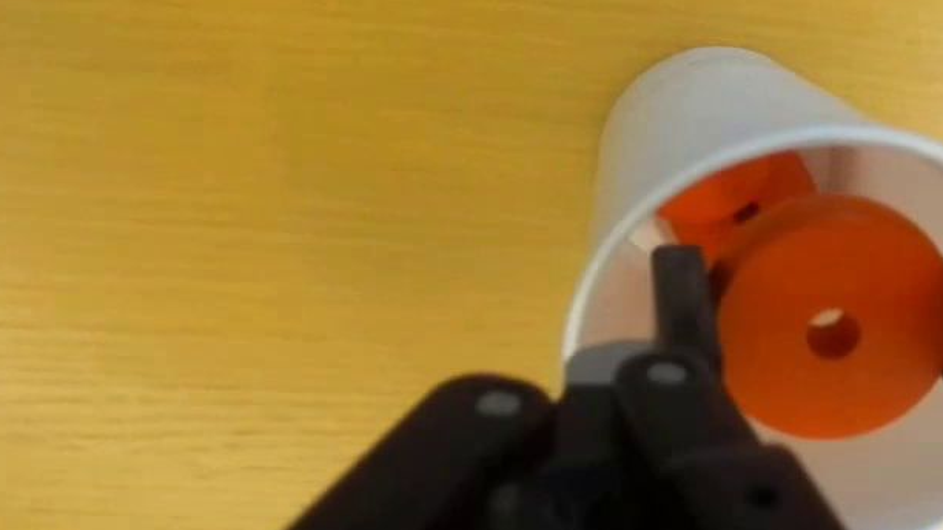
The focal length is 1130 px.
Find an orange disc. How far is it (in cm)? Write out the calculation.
Location: (838, 396)
Endpoints: (823, 194), (847, 438)
Size in pixels = √((847 − 823)² + (438 − 194)²) = 245 px
Real size ≈ 3.7 cm
Depth = focal length × real size / size in pixels = 1130 × 3.7 / 245 = 17.1 cm
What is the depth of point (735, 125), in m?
0.19
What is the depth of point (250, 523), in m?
0.32
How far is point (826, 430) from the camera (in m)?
0.17
